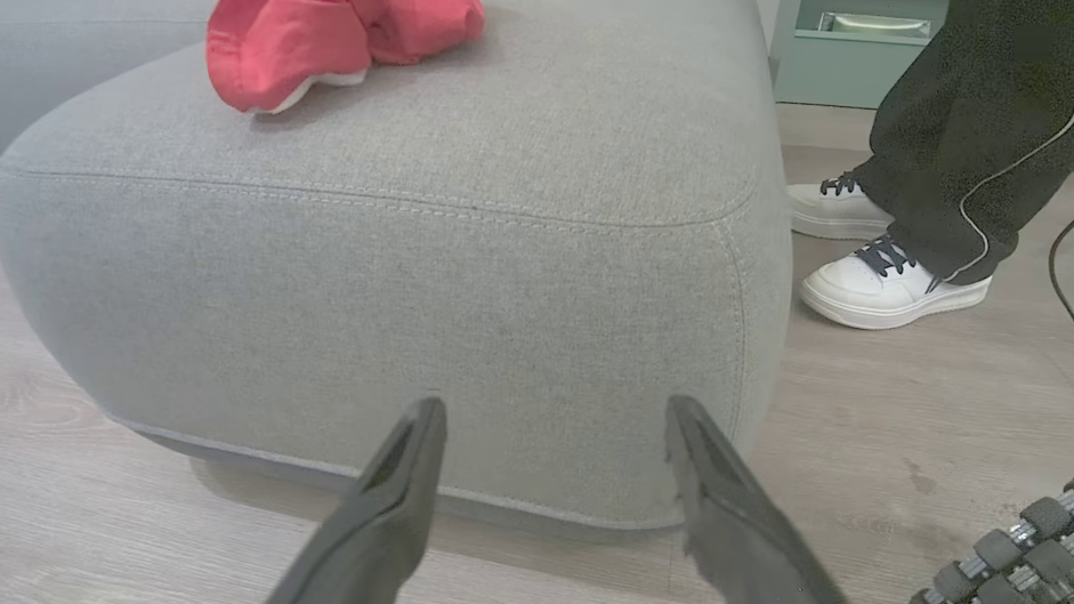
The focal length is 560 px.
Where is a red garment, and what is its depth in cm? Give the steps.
Location: (324, 22)
Edges: (207, 33), (481, 33)
Size in the image = 481 - 207 = 274 px
Actual size ≈ 16.1 cm
Distance from the camera = focal length · actual size / size in the image = 560 · 16.1 / 274 = 32.9 cm
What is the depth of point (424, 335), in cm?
32.5
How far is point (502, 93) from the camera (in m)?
0.345
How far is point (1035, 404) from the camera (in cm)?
65.6
